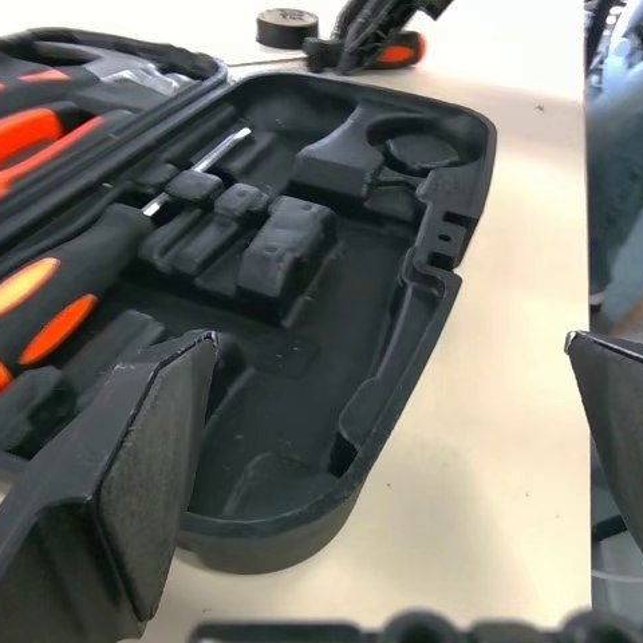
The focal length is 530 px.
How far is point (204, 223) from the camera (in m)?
0.20
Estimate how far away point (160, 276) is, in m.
0.19
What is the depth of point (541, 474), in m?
0.15
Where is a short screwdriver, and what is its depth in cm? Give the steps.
Position in the image: (23, 322)
Edges: (31, 263), (78, 326)
Size in the image = √((78 - 31)² + (326 - 263)²) = 79 px
True size ≈ 2.4 cm
Depth = focal length · true size / size in the image = 530 · 2.4 / 79 = 16.1 cm
